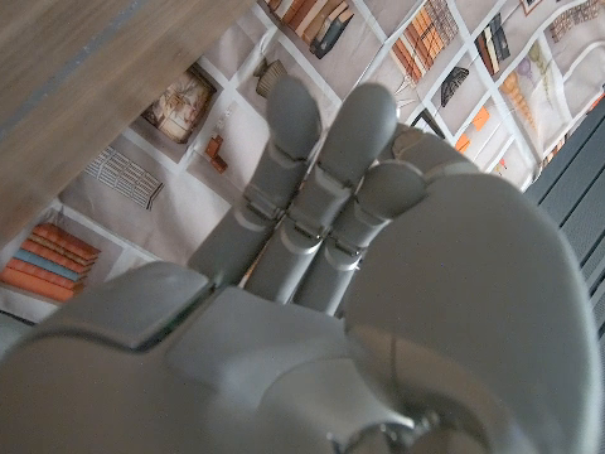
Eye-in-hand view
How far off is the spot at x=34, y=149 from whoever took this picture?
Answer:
roughly 0.407 m
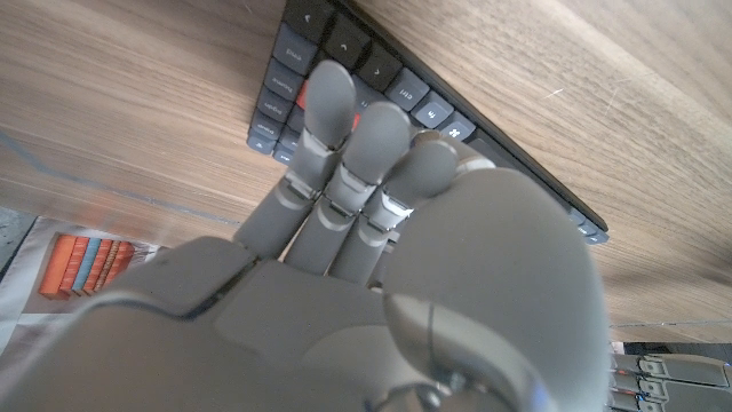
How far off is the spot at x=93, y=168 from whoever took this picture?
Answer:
roughly 0.299 m
